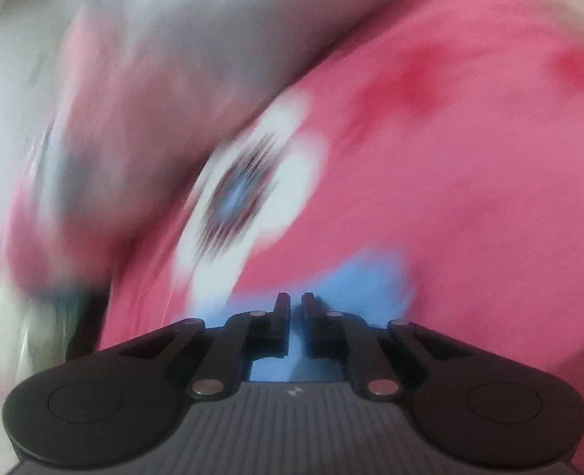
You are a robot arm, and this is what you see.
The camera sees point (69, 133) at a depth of 31.0 cm.
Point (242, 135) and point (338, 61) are 15.7 cm apart.
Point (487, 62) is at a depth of 14.0 cm.
